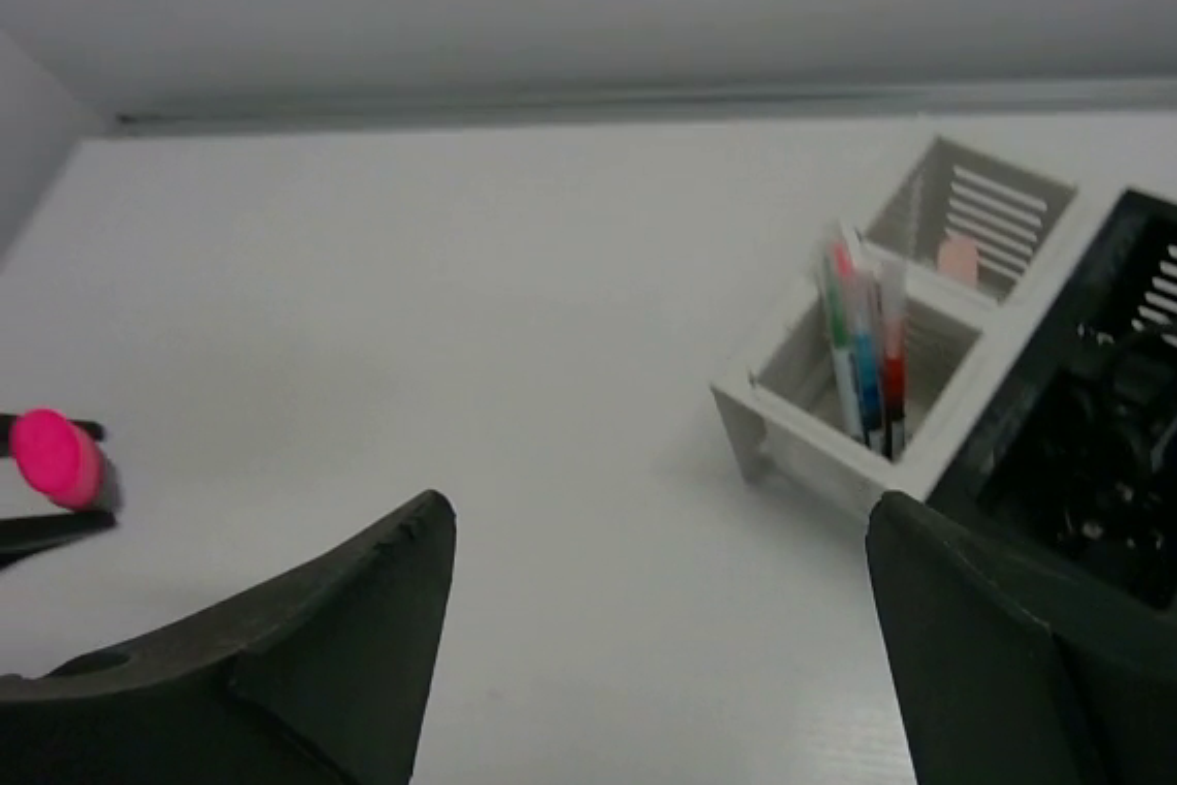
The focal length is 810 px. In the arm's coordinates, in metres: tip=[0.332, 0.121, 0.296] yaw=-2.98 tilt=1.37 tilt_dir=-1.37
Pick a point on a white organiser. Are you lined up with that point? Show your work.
White organiser: pixel (1029, 222)
Where the gripper would land, going straight down: (799, 723)
Error right in the picture ~ 0.145 m
Error up in the picture ~ 0.222 m
Picture right, in the arm's axes = (cos(yaw), sin(yaw)) = (cos(-2.98), sin(-2.98)) = (-0.987, -0.161)
Picture up, in the arm's axes = (-sin(yaw), cos(yaw)) = (0.161, -0.987)
Move = error right * picture right + error up * picture up = 0.145 * (-0.987, -0.161) + 0.222 * (0.161, -0.987) = (-0.107, -0.242) m
Goal = tip + move = (0.332, 0.121) + (-0.107, -0.242) = (0.225, -0.121) m
Distance to move = sqrt((-0.107)**2 + (-0.242)**2) = 0.265 m
Lined up (within 0.02 m)? 0.265 >= 0.02, so no
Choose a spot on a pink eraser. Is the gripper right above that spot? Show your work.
Pink eraser: pixel (56, 457)
Where the gripper would land, going straight down: (799, 723)
Error right in the picture ~ -0.199 m
Error up in the picture ~ 0.051 m
Picture right, in the arm's axes = (cos(yaw), sin(yaw)) = (cos(-2.98), sin(-2.98)) = (-0.987, -0.161)
Picture up, in the arm's axes = (-sin(yaw), cos(yaw)) = (0.161, -0.987)
Move = error right * picture right + error up * picture up = -0.199 * (-0.987, -0.161) + 0.051 * (0.161, -0.987) = (0.205, -0.018) m
Goal = tip + move = (0.332, 0.121) + (0.205, -0.018) = (0.537, 0.103) m
Distance to move = sqrt(0.205**2 + (-0.018)**2) = 0.206 m
Lined up (within 0.02 m)? 0.206 >= 0.02, so no
